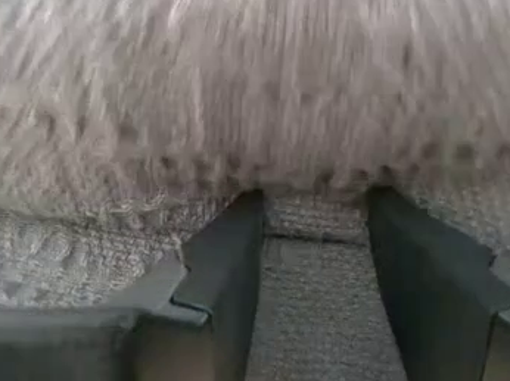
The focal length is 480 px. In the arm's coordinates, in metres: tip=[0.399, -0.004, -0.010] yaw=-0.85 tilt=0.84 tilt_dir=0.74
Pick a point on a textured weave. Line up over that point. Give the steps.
Textured weave: at (108, 41)
Where the gripper would land: (322, 219)
Error right in the image ≈ -0.041 m
Error up in the image ≈ 0.021 m
Image right, in the arm's axes = (cos(yaw), sin(yaw)) = (cos(-0.85), sin(-0.85)) = (0.660, -0.751)
Image up, in the arm's axes = (-sin(yaw), cos(yaw)) = (0.751, 0.660)
Move = error right · image right + error up · image up = -0.041 · (0.660, -0.751) + 0.021 · (0.751, 0.660) = (-0.011, 0.045) m
New position = tip + move = (0.399, -0.004) + (-0.011, 0.045) = (0.388, 0.041) m
Distance to move = √((-0.011)² + 0.045²) = 0.046 m
Lined up to begin with (within 0.02 m)? 0.046 ≥ 0.02, so no
